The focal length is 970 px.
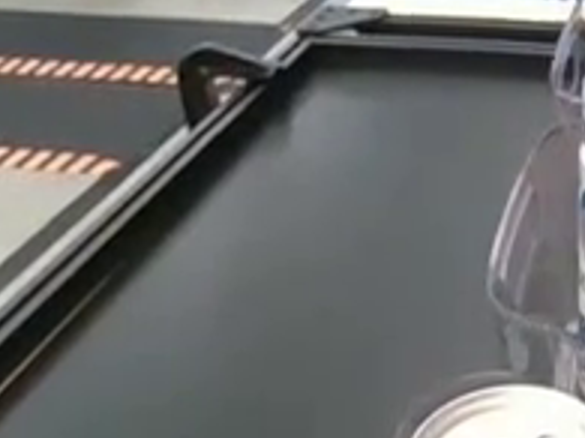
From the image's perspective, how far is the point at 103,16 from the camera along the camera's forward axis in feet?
12.944

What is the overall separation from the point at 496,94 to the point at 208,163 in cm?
22.0

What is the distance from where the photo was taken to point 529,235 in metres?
0.406

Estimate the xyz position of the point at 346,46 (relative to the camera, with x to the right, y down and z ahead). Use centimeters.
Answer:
(4.9, -14.4, 85.2)

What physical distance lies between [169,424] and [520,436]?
0.861ft

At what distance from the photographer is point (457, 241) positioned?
1.890 feet

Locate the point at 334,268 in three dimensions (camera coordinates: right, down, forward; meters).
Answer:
(0.025, 0.028, 0.573)

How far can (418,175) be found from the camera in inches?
25.60

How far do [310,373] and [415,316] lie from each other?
0.065 meters

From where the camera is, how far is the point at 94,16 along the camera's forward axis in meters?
3.956

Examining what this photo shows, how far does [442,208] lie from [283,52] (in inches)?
10.72

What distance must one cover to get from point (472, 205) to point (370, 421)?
7.90 inches

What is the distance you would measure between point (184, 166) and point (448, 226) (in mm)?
189

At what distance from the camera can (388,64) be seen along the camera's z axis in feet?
2.690

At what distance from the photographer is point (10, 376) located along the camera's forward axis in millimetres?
538

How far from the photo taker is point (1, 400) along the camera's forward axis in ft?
1.715

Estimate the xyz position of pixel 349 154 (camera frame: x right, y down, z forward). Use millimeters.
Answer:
(41, -44, 695)

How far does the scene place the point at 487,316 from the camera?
506 mm
